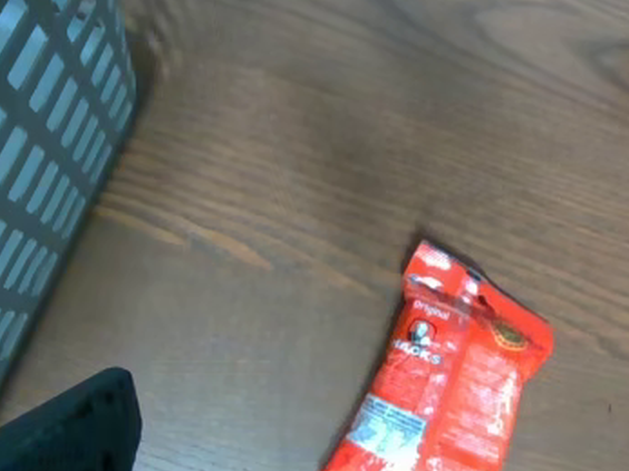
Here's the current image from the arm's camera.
In this image, the red snack packet near (416, 459) sits on the gripper's right.
To be level with the red snack packet near (416, 459), the gripper must still advance 181 millimeters.
In the end effector frame, the vertical misalignment between the approach axis and the red snack packet near (416, 459) is 232 millimeters down.
